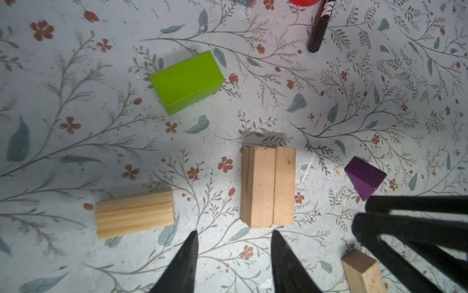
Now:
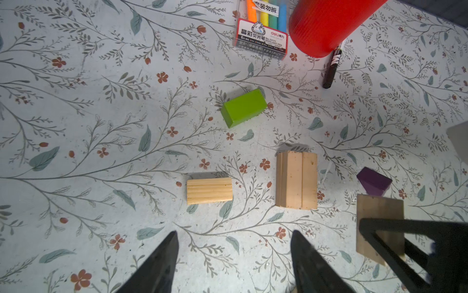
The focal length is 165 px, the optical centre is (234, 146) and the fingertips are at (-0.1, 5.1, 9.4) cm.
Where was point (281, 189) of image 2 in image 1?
[246, 200]
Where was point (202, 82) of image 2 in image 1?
[121, 40]
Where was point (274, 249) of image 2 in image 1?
[237, 274]
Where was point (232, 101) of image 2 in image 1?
[165, 72]
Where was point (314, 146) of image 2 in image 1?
[293, 134]
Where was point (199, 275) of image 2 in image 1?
out of view
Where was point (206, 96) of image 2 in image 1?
[129, 65]
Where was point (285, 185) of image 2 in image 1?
[251, 196]
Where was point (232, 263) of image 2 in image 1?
out of view
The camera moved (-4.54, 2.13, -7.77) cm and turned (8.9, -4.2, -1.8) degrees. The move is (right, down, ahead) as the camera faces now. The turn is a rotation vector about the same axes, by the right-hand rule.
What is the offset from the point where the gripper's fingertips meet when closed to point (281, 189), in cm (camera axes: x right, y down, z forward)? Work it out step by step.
Same point in image 1: (246, 200)
Lens distortion: small
With the camera's turn undone = (246, 200) rotated by (-8.9, 4.2, 1.8) degrees = (257, 231)
Disparity in y = 231 - 189 = 42 px
Pixels from centre = 231 - 146 = 85 px
Depth = (focal length * move down - pixels from centre * move ahead) / disparity = (165 * 2.13 - 85 * (-7.77)) / 42 = (351.45 - (-660.45)) / 42 = 1011.9 / 42 = 24.1 cm
Right of the camera: about 6.8 cm
Down from the camera: about 5.9 cm
Offset = (right, down, depth) - fingertips = (6.8, 5.9, 24.1) - (-0.1, 5.1, 9.4) = (6.9, 0.8, 14.7) cm
Between the fingers? no
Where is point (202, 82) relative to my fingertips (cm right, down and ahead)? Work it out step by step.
Same point in image 1: (121, 40)
Lens distortion: small
With the camera's turn undone = (121, 40) rotated by (-8.9, 4.2, 1.8) degrees = (148, 74)
Disparity in x = 148 - 202 = -54 px
Pixels from centre = 148 - 234 = -86 px
Depth = (focal length * move right - pixels from centre * move ahead) / disparity = (165 * (-4.54) - (-86) * (-7.77)) / (-54) = (-749.1 - 668.22) / (-54) = -1417.32 / (-54) = 26.2 cm
Right of the camera: about -5.0 cm
Down from the camera: about -9.6 cm
Offset = (right, down, depth) - fingertips = (-5.0, -9.6, 26.2) - (-0.1, 5.1, 9.4) = (-4.9, -14.7, 16.8) cm
Between the fingers? no
